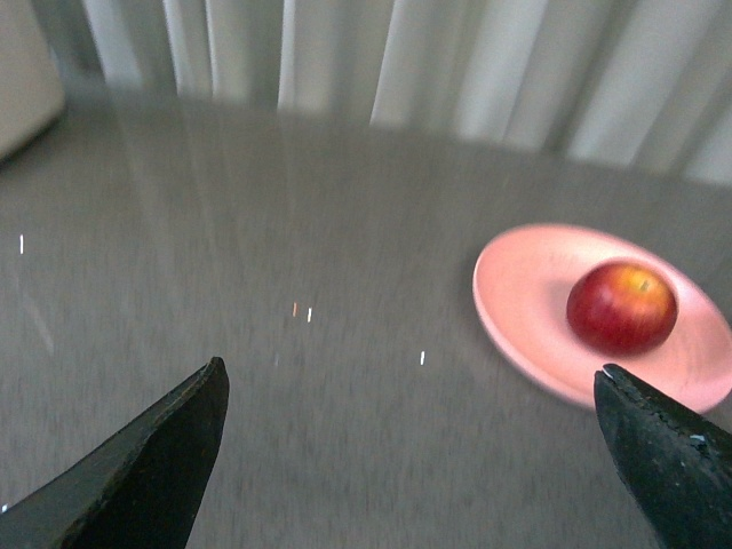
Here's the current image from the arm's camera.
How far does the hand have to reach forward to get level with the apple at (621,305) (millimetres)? Measured along the approach axis, the fingertips are short of the apple at (621,305) by 217 millimetres.
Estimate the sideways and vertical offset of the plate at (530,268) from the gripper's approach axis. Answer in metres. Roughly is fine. The sideways and vertical offset from the gripper's axis to the plate at (530,268) is 0.16 metres right and 0.15 metres down.
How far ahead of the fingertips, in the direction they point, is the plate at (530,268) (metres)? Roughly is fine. The along-axis distance from the fingertips to the plate at (530,268) works out to 0.33 metres.
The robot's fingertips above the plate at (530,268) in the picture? Nope.
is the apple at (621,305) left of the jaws Nope.
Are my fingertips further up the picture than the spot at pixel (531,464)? Yep.
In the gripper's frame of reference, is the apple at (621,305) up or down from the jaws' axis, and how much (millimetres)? The up/down move of the end effector in its own frame that lines it up with the apple at (621,305) is 123 millimetres down.
